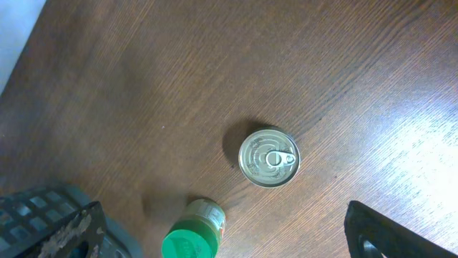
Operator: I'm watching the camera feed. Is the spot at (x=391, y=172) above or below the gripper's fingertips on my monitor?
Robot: above
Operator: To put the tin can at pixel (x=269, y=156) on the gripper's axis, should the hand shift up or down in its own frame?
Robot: down
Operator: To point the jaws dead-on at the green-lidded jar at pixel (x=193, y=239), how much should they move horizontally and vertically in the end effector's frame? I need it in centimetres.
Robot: left by 4.0, down by 16.2
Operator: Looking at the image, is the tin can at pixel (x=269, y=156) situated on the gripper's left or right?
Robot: right
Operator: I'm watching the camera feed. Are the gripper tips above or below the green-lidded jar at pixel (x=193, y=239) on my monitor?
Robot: above
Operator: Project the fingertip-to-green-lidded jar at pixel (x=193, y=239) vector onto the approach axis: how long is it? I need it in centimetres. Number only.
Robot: 12.2
